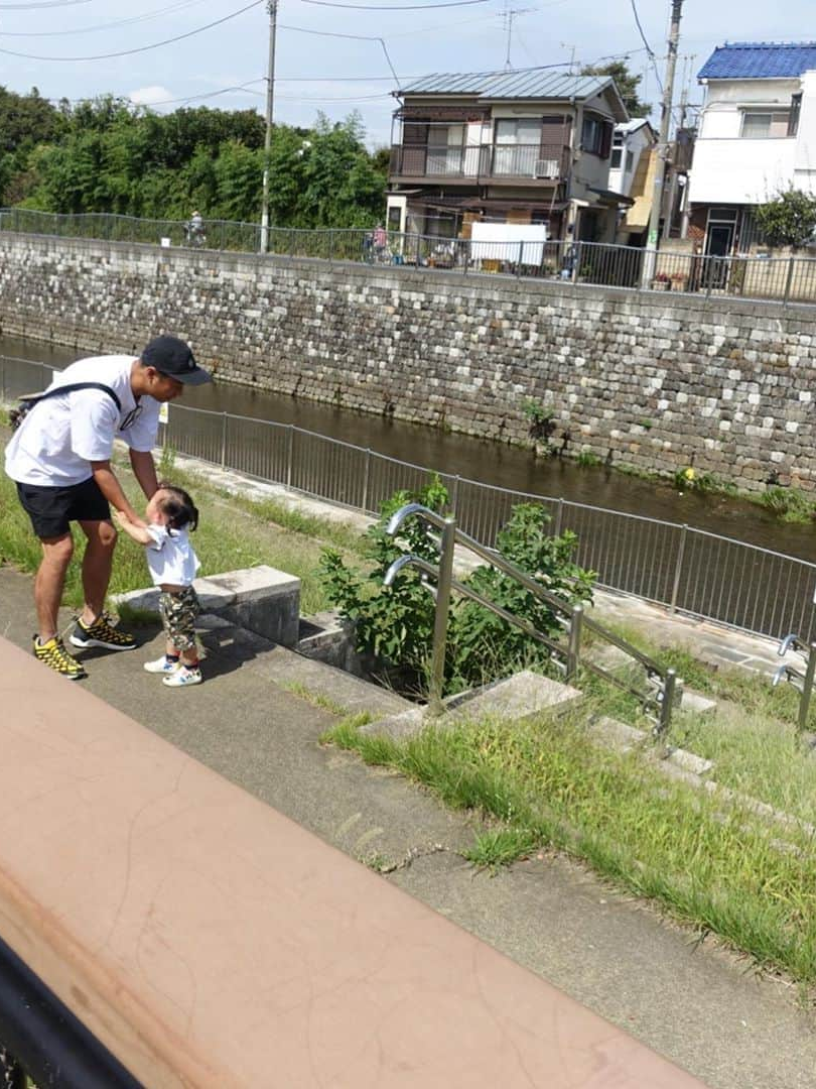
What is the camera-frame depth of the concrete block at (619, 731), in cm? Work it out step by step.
Edge pixels: (589, 724), (645, 745)
Real span across the view ≈ 30.0 cm
Apparent span = √((645 - 589)² + (745 - 724)²) = 60 px
Focal length ≈ 1170 px
Depth = focal length · real span / apparent span = 1170 · 30.0 / 60 = 585.0 cm
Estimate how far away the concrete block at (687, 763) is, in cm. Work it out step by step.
Edge pixels: (668, 753), (710, 771)
Real span across the view ≈ 24.5 cm
Apparent span = √((710 - 668)² + (771 - 753)²) = 46 px
Depth = focal length · real span / apparent span = 1170 · 24.5 / 46 = 623.2 cm
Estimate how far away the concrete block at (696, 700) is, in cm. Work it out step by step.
Edge pixels: (681, 695), (715, 709)
Real span across the view ≈ 32.1 cm
Apparent span = √((715 - 681)² + (709 - 695)²) = 37 px
Depth = focal length · real span / apparent span = 1170 · 32.1 / 37 = 1015.1 cm
